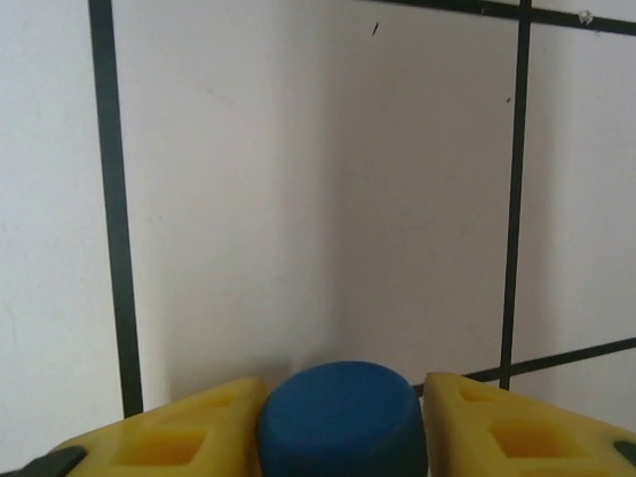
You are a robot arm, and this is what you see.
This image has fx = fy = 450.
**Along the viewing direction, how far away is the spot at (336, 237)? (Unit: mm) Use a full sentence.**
The distance between the lens and the spot at (336, 237) is 107 mm.

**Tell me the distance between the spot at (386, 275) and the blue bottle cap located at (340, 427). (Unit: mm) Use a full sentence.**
The 3D distance between the spot at (386, 275) and the blue bottle cap located at (340, 427) comes to 47 mm.

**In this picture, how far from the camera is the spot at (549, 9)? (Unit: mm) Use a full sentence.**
From where the picture was taken, the spot at (549, 9) is about 116 mm away.

